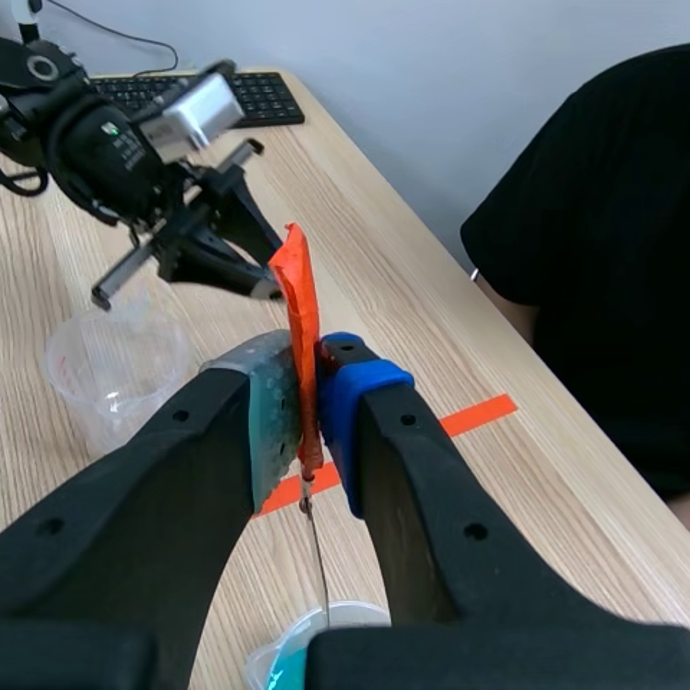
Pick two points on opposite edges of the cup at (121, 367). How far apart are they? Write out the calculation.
Physical size ~ 9.0 cm
Edge pixels: (64, 400), (185, 332)
Size in pixels = sqrt((185 - 64)**2 + (400 - 332)**2) = 139 px
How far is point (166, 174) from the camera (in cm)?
33.5
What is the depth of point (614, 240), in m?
0.534
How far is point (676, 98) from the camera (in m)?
0.476
